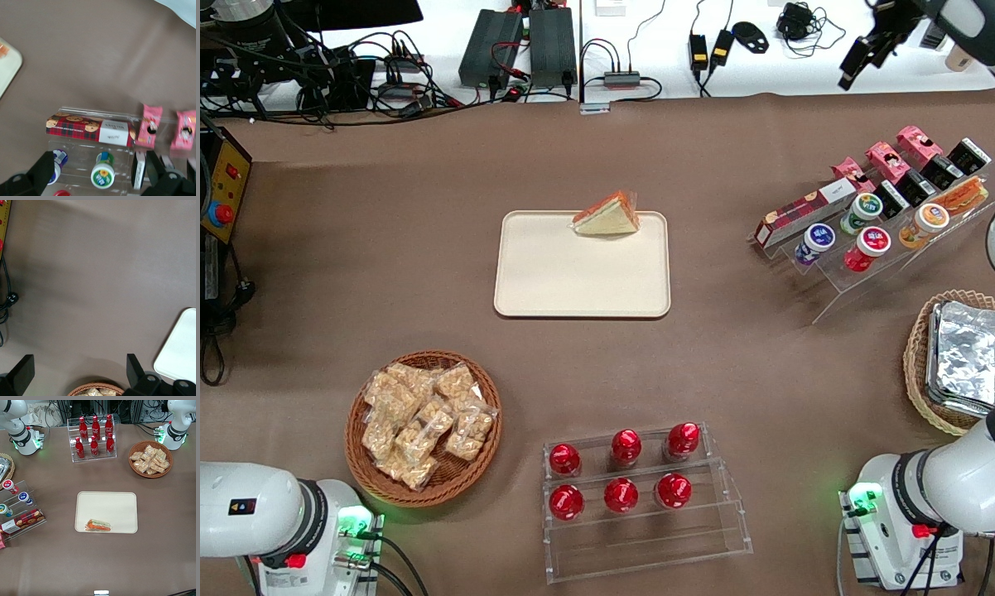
(1) how much further forward from fingertips to the green-lidded cup at (103, 173)
(in centimeters) Round it. Use a full sentence.
Solution: The forward offset of the green-lidded cup at (103, 173) from the gripper's fingertips along the gripper's pointing direction is 19cm.
(2) How much higher or lower than the tool line is the green-lidded cup at (103, 173), as seen by the wrist camera in centimeters? Round it. Use a full sentence.
Solution: In the tool frame, the up-or-down offset from the tool line to the green-lidded cup at (103, 173) is 14cm down.
